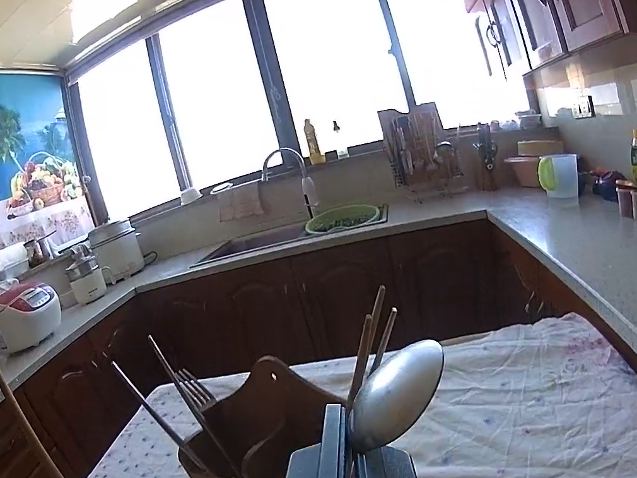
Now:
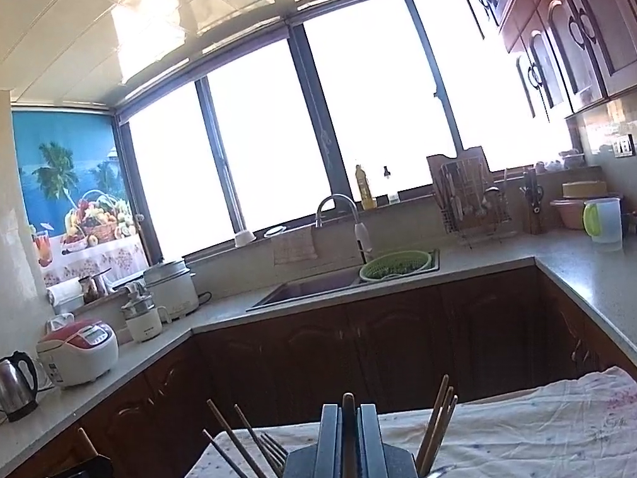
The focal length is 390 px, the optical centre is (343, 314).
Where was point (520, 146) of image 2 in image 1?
[474, 105]
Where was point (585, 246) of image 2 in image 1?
[540, 201]
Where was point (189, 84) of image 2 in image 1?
[140, 42]
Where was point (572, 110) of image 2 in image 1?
[531, 67]
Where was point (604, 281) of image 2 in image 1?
[560, 233]
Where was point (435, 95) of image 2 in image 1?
[389, 51]
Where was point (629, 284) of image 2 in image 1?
[585, 235]
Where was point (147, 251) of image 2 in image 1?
[93, 212]
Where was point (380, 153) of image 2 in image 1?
[331, 109]
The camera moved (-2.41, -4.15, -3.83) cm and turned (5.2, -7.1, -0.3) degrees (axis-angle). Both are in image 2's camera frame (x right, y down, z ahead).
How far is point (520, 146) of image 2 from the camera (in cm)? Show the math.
Match in image 1: (474, 105)
Lens distortion: too large to triangulate
Depth by eye ≈ 171.9 cm
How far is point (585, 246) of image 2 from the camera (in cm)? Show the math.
Match in image 1: (540, 201)
Lens distortion: too large to triangulate
Depth by eye ≈ 113.9 cm
